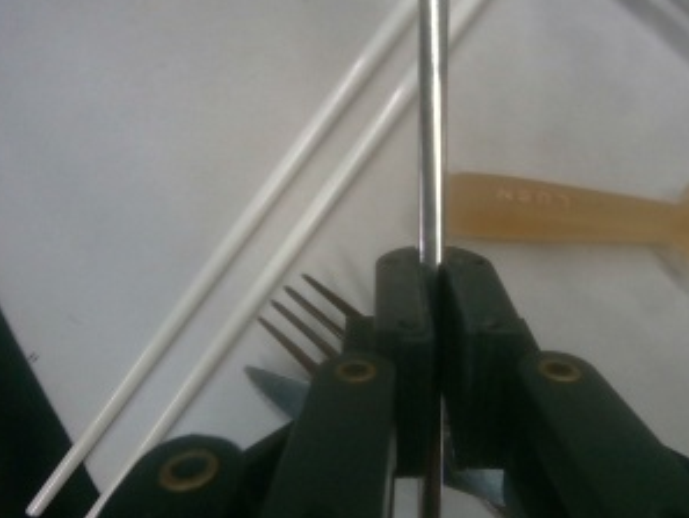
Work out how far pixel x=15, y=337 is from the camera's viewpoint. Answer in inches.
About 6.6 inches.
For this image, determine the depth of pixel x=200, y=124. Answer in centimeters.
About 17.6 centimeters.
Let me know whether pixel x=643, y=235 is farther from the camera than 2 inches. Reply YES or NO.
YES.
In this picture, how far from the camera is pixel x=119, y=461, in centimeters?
About 15.2 centimeters.
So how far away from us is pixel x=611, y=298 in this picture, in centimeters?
About 13.9 centimeters.
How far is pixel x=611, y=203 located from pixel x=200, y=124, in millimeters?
About 134 millimeters.
